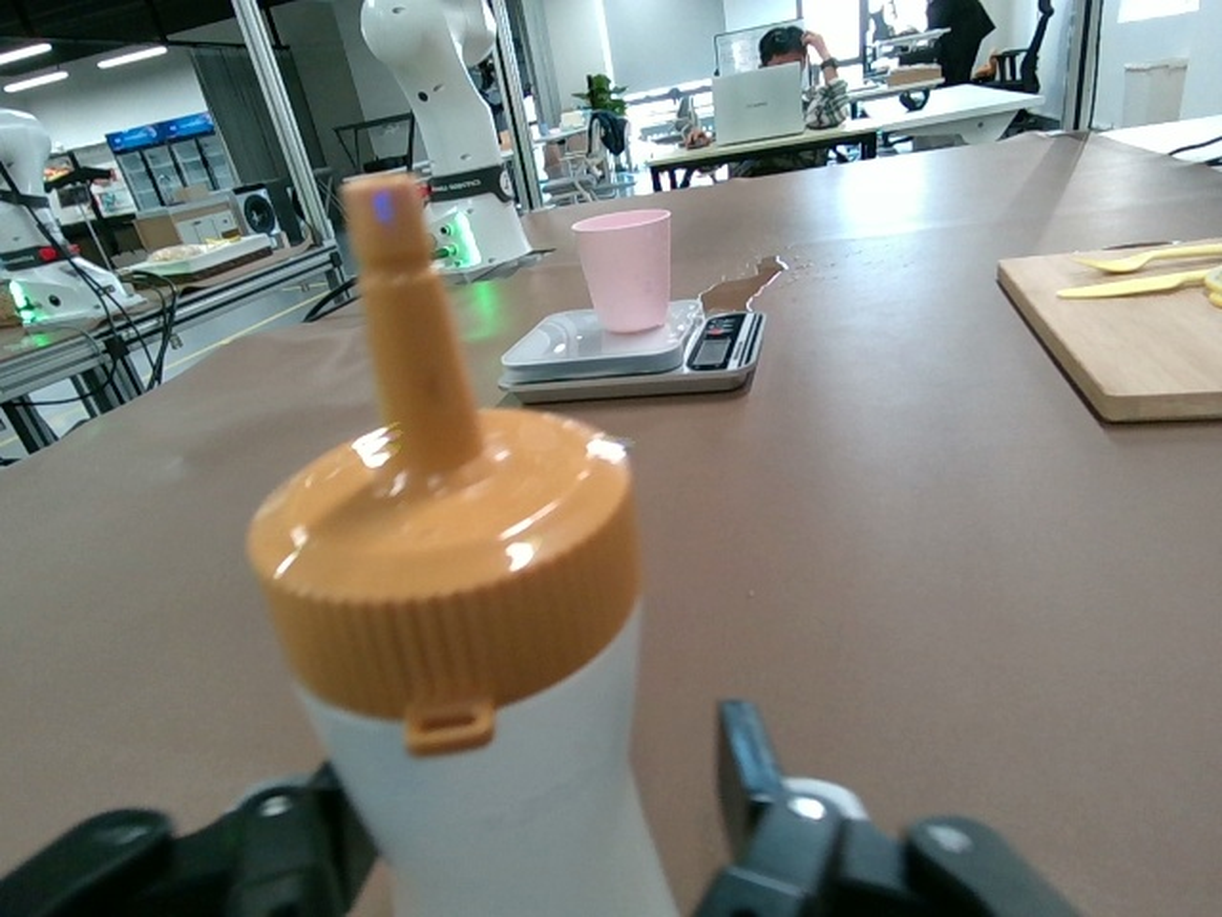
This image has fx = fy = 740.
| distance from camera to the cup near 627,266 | 21.8 in |
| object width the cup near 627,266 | 2.5 in |
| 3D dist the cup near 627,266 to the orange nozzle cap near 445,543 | 19.2 in |
